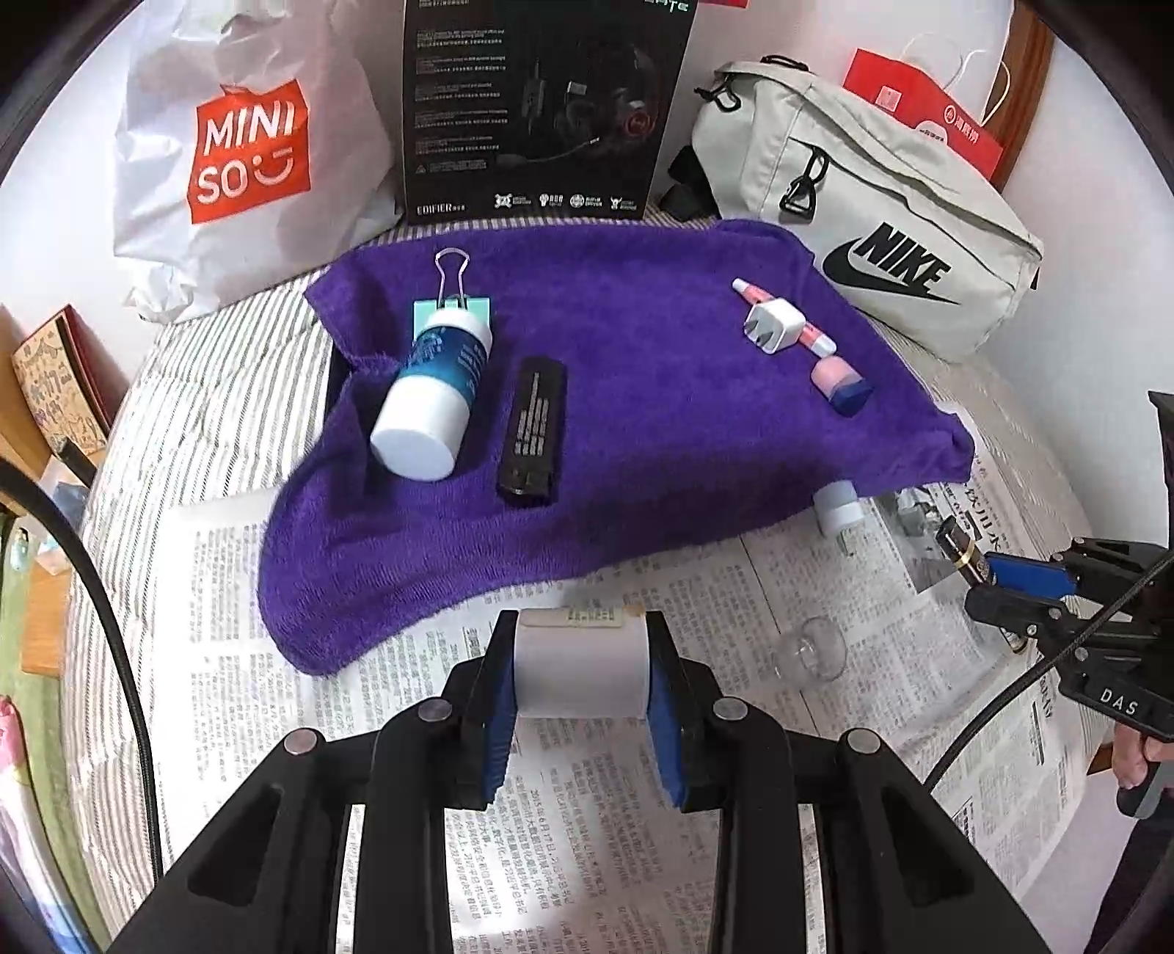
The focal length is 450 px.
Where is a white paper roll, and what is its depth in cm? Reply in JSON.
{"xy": [580, 664], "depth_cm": 9.8}
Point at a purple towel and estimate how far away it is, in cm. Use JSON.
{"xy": [695, 439], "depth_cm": 21.1}
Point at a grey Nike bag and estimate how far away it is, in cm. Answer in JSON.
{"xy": [902, 223], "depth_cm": 24.6}
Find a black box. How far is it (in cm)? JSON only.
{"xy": [527, 150], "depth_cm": 26.9}
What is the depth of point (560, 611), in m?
0.108
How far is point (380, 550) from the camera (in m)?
0.129
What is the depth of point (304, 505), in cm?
13.2
